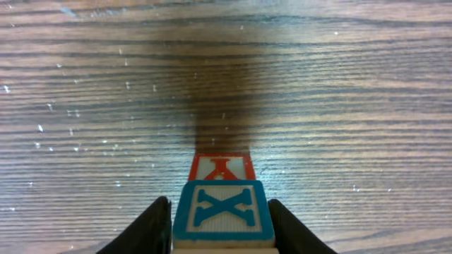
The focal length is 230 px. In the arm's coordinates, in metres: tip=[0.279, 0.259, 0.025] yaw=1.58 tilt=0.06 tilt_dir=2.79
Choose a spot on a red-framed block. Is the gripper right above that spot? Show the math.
Red-framed block: at (214, 166)
Spot straight below the gripper: (222, 167)
Gap right in the image: about -0.004 m
Gap up in the image: about 0.009 m
Image right, in the arm's axes = (cos(yaw), sin(yaw)) = (cos(1.58), sin(1.58)) = (-0.009, 1.000)
Image up, in the arm's axes = (-sin(yaw), cos(yaw)) = (-1.000, -0.009)
Move = gap right * image right + gap up * image up = -0.004 * (-0.009, 1.000) + 0.009 * (-1.000, -0.009) = (-0.009, -0.004) m
Goal = tip + move = (0.279, 0.259) + (-0.009, -0.004) = (0.270, 0.255) m
Length of the move = sqrt((-0.009)^2 + (-0.004)^2) = 0.010 m
Lined up (within 0.02 m)? 0.010 < 0.02, so yes
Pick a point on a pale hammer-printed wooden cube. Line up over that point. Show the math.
Pale hammer-printed wooden cube: at (223, 219)
Spot straight below the gripper: (222, 167)
Gap right in the image: about -0.001 m
Gap up in the image: about 0.015 m, ignoring height (the point only appears below the landing spot because of the viewpoint)
Image right, in the arm's axes = (cos(yaw), sin(yaw)) = (cos(1.58), sin(1.58)) = (-0.009, 1.000)
Image up, in the arm's axes = (-sin(yaw), cos(yaw)) = (-1.000, -0.009)
Move = gap right * image right + gap up * image up = -0.001 * (-0.009, 1.000) + 0.015 * (-1.000, -0.009) = (-0.015, -0.001) m
Goal = tip + move = (0.279, 0.259) + (-0.015, -0.001) = (0.264, 0.258) m
Length of the move = sqrt((-0.015)^2 + (-0.001)^2) = 0.015 m
Lined up to begin with (within 0.02 m)? 0.015 < 0.02, so yes
